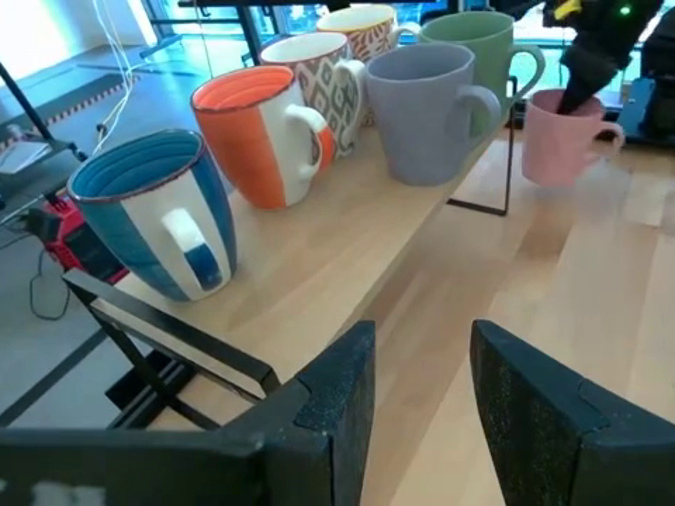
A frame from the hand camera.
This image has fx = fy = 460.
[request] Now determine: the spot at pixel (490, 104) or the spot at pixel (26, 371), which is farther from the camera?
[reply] The spot at pixel (26, 371).
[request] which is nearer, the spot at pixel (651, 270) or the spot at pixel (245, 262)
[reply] The spot at pixel (245, 262).
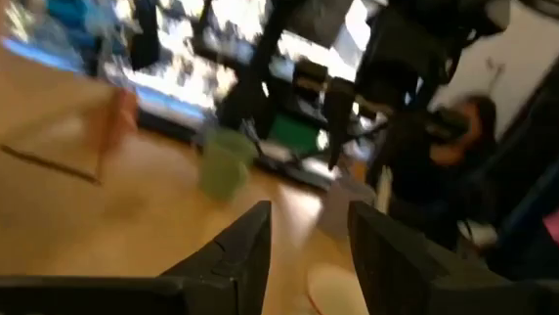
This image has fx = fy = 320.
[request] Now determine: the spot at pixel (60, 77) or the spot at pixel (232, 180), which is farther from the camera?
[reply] The spot at pixel (232, 180).
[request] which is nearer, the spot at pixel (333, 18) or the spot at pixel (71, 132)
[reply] The spot at pixel (71, 132).
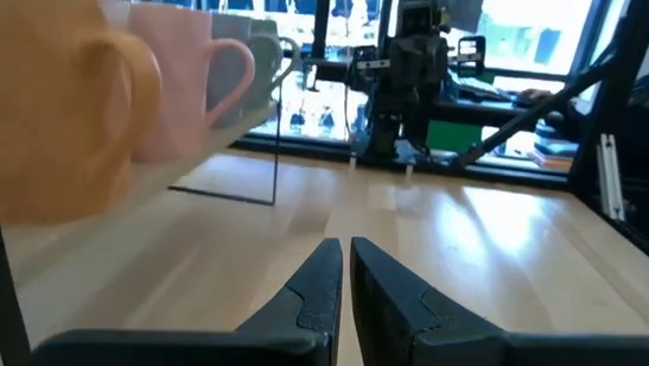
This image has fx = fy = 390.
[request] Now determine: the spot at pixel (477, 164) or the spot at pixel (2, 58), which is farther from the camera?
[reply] The spot at pixel (477, 164).
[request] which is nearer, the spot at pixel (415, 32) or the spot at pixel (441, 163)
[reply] The spot at pixel (415, 32).
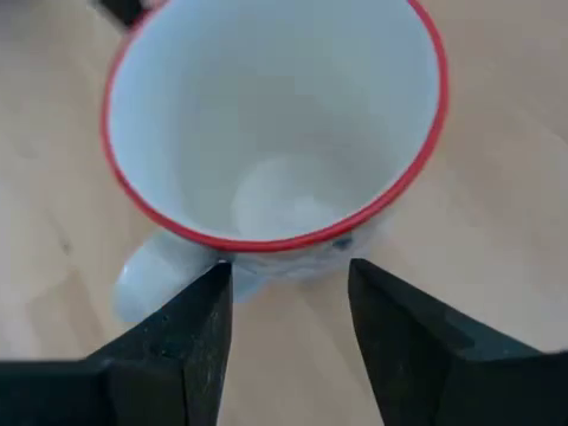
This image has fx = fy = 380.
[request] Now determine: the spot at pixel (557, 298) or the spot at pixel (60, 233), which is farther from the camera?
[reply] The spot at pixel (60, 233).
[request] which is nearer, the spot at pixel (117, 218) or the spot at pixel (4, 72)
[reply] The spot at pixel (117, 218).
